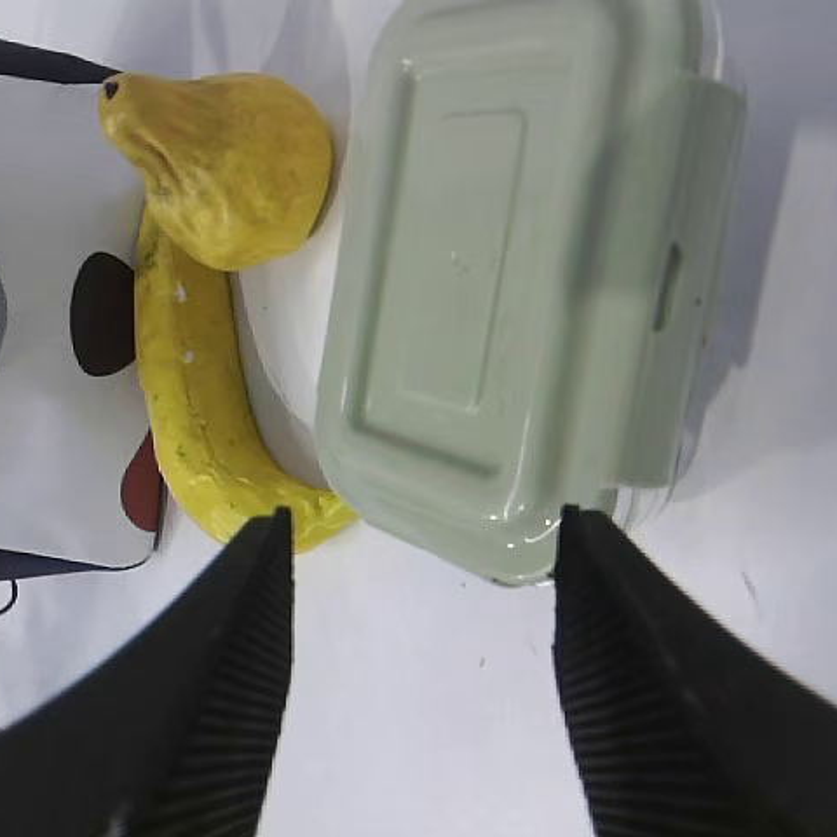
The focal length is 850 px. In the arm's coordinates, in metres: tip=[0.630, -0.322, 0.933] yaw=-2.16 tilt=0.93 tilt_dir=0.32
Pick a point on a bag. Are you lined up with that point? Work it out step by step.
Bag: pixel (11, 469)
Going straight down, the gripper lands at: (780, 520)
Offset right in the picture ≈ -0.288 m
Offset up in the picture ≈ 0.014 m
Picture right, in the arm's axes = (cos(yaw), sin(yaw)) = (cos(-2.16), sin(-2.16)) = (-0.556, -0.831)
Picture up, in the arm's axes = (-sin(yaw), cos(yaw)) = (0.831, -0.556)
Move = offset right × picture right + offset up × picture up = -0.288 × (-0.556, -0.831) + 0.014 × (0.831, -0.556) = (0.172, 0.232) m
New position = tip + move = (0.630, -0.322) + (0.172, 0.232) = (0.802, -0.090) m
Length of the move = √(0.172² + 0.232²) = 0.289 m
Lined up (within 0.02 m)? 0.289 ≥ 0.02, so no
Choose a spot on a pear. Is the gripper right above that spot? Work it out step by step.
Pear: pixel (232, 152)
Going straight down, the gripper lands at: (780, 520)
Offset right in the picture ≈ -0.164 m
Offset up in the picture ≈ 0.124 m
Picture right, in the arm's axes = (cos(yaw), sin(yaw)) = (cos(-2.16), sin(-2.16)) = (-0.556, -0.831)
Picture up, in the arm's axes = (-sin(yaw), cos(yaw)) = (0.831, -0.556)
Move = offset right × picture right + offset up × picture up = -0.164 × (-0.556, -0.831) + 0.124 × (0.831, -0.556) = (0.194, 0.067) m
New position = tip + move = (0.630, -0.322) + (0.194, 0.067) = (0.824, -0.255) m
Length of the move = √(0.194² + 0.067²) = 0.205 m
Lined up (within 0.02 m)? 0.205 ≥ 0.02, so no
